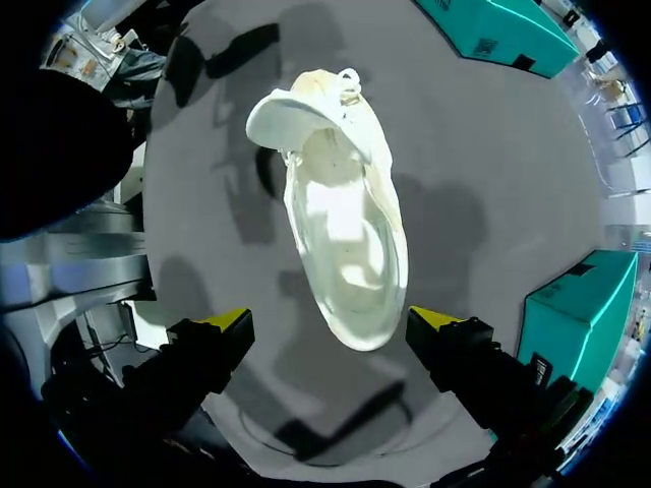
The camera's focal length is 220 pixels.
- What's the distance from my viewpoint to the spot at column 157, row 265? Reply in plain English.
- The depth is 0.293 m.
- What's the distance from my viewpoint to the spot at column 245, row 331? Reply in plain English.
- The depth is 0.097 m.
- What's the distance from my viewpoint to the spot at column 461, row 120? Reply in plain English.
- The depth is 0.222 m.
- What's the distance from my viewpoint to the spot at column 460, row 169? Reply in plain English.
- The depth is 0.226 m.
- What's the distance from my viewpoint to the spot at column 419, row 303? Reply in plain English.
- The depth is 0.237 m.
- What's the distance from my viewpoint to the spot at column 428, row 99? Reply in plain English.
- The depth is 0.228 m.
